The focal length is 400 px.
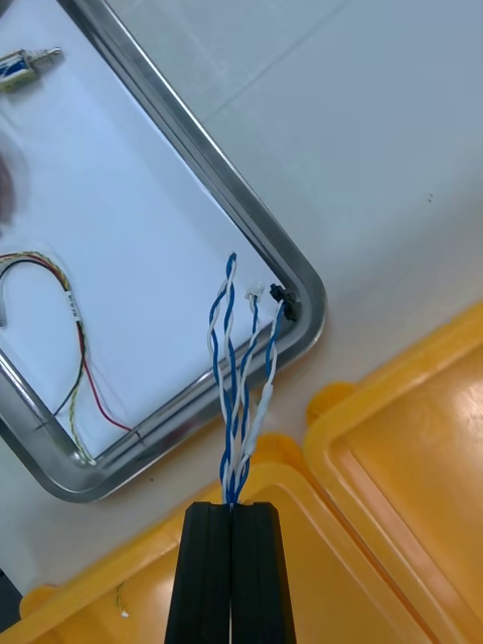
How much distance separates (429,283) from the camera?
0.924 feet

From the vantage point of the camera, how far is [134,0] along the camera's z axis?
10.90 inches

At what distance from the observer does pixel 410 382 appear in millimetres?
225

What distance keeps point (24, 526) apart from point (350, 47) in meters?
0.455

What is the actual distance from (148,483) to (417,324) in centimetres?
24.4

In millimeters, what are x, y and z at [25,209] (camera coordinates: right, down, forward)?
(-159, -86, 302)

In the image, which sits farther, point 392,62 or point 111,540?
point 111,540

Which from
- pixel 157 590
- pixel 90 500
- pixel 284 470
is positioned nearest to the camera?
pixel 284 470

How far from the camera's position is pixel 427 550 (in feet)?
0.996

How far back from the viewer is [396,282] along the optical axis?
0.932ft

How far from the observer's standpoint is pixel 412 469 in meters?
0.297

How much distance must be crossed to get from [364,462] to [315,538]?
0.241 feet

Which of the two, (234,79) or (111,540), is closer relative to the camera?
(234,79)

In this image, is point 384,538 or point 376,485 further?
point 376,485

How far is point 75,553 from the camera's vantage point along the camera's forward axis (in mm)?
339

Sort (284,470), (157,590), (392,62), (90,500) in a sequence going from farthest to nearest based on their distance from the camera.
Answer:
(157,590) > (90,500) > (392,62) > (284,470)

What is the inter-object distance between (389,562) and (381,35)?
34.1cm

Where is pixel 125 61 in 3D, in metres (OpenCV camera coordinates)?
(-0.071, -0.170, 0.257)

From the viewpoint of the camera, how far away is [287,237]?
25.5cm

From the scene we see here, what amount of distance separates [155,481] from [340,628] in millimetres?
191

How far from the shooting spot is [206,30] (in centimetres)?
27.4

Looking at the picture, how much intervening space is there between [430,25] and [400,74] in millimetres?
34

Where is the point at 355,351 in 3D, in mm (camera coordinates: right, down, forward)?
(91, 22, 294)
